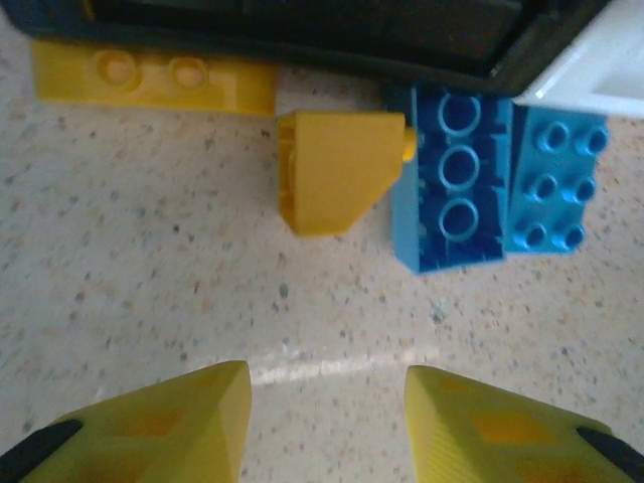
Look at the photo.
(1) If a bug swapped left and right in a detector, which object would it wrongly call the left one, the blue lego seen at <557, 145> or the yellow-orange lego seen at <340, 158>?
A) the blue lego
B) the yellow-orange lego
Solution: A)
(2) Starting above the blue lego seen at <557, 145>, does the gripper need to move left in the image to reach the yellow-orange lego seen at <340, 158>?
A) no
B) yes
Solution: B)
